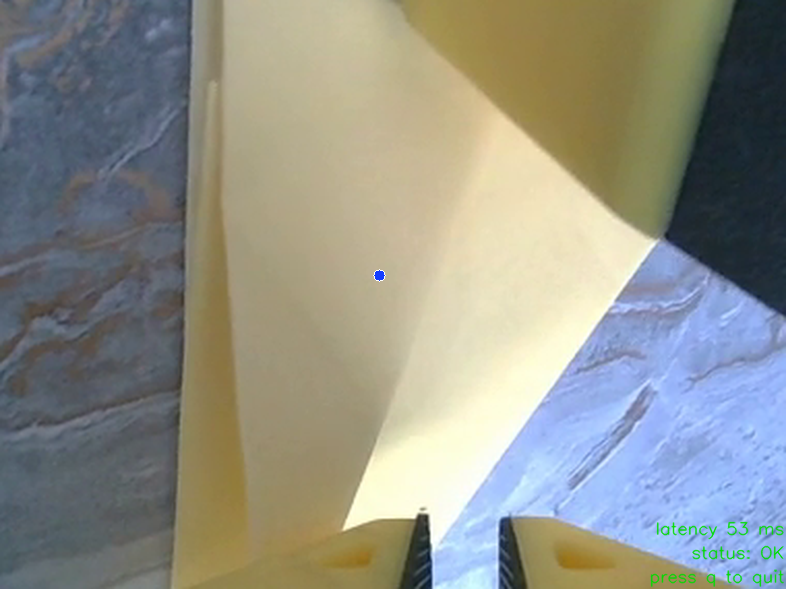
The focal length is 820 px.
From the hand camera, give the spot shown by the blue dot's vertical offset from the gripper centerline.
Jog 27 millimetres up.
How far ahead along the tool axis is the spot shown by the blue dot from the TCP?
18 millimetres more.
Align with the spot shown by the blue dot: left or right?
Going by the photo, left.
